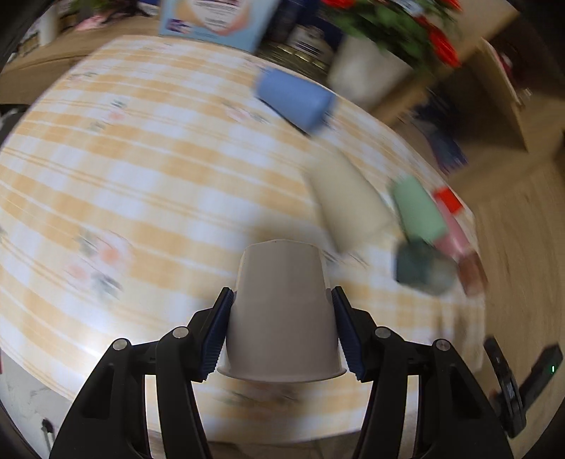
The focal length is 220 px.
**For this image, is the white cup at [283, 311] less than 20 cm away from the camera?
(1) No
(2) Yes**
2

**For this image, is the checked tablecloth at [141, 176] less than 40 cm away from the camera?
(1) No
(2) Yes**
2

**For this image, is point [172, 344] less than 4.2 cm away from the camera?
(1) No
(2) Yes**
1

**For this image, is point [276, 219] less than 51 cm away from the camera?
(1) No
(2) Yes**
2

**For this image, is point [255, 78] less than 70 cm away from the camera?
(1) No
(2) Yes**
2

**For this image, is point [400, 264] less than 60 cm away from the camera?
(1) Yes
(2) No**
1

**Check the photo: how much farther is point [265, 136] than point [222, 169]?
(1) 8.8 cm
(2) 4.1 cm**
2

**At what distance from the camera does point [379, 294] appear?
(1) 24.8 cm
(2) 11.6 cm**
1

